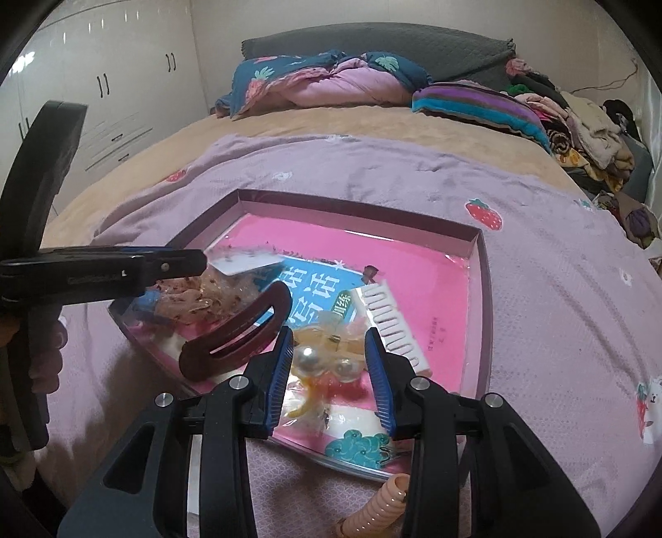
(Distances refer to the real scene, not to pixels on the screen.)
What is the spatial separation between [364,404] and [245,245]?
0.696ft

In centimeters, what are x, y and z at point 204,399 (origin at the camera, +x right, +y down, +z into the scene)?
(-4.2, 4.4, 7.1)

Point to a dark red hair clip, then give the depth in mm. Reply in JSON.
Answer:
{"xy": [236, 331], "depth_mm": 172}

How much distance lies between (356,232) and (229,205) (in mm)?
169

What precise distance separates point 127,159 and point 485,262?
8.363 ft

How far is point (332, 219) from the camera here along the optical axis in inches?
11.23

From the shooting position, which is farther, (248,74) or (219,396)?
(248,74)

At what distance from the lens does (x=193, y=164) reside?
0.459 meters

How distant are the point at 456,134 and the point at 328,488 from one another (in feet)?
2.759

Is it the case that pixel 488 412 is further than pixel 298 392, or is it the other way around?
pixel 298 392

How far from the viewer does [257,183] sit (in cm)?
38.1

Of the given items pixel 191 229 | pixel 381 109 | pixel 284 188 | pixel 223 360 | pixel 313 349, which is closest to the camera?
pixel 313 349

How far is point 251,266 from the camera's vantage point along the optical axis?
21.8cm

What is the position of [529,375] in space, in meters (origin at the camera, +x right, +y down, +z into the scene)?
(0.156, 0.080, 0.139)

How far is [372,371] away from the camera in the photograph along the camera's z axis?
0.326 feet

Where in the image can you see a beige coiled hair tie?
(381, 505)

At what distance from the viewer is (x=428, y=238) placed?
0.249 meters

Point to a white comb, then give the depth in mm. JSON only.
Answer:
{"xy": [393, 323], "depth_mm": 151}

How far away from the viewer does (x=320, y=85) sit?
0.932 m

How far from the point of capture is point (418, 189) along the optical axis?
0.337 m
